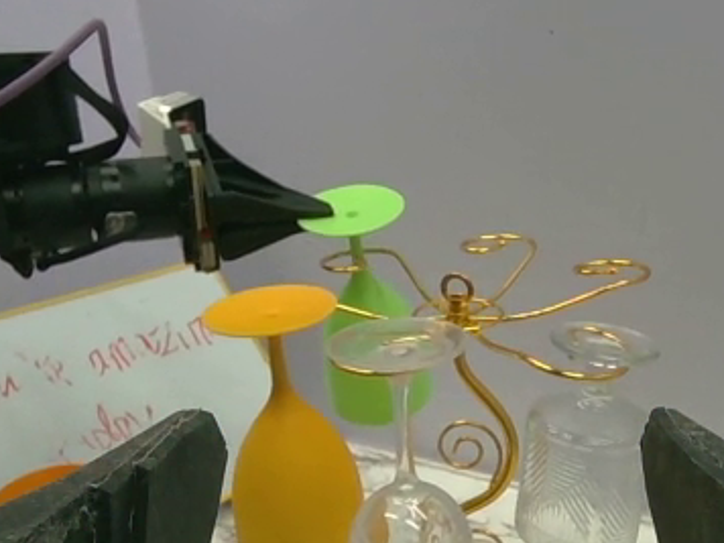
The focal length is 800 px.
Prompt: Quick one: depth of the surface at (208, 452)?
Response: 143 millimeters

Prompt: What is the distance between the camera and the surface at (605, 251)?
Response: 772 millimeters

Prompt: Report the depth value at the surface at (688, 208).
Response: 712 millimeters

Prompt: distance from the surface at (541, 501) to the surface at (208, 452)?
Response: 298 millimeters

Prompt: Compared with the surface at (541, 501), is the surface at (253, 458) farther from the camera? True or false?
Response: true

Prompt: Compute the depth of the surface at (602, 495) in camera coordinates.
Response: 387 millimeters

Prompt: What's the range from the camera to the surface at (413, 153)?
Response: 877 millimeters

